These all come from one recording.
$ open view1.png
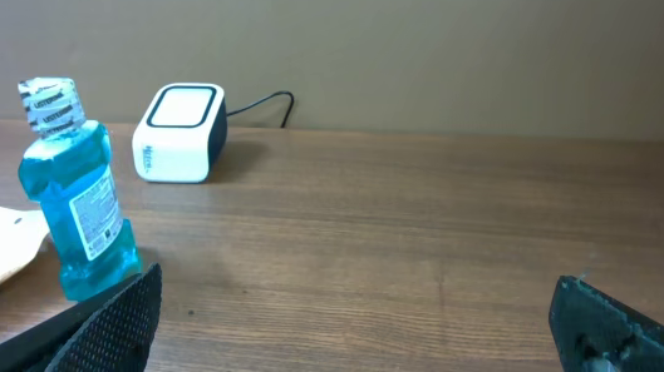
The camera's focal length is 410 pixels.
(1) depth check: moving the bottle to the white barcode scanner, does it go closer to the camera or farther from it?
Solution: farther
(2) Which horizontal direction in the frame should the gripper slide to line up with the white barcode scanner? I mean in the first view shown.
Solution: left
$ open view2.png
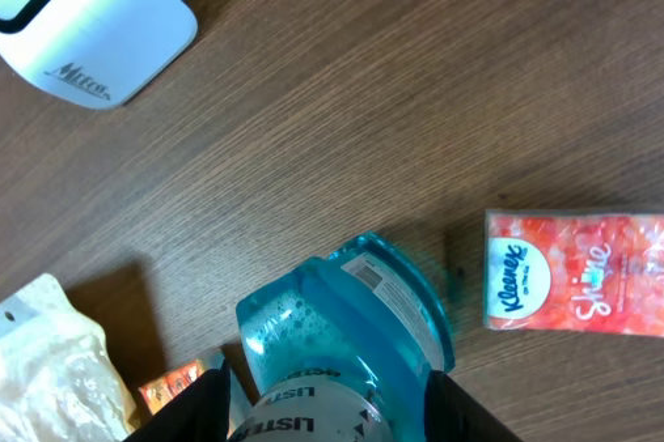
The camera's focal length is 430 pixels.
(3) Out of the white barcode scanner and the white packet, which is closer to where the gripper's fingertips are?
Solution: white barcode scanner
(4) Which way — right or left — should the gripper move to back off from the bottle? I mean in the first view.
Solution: right
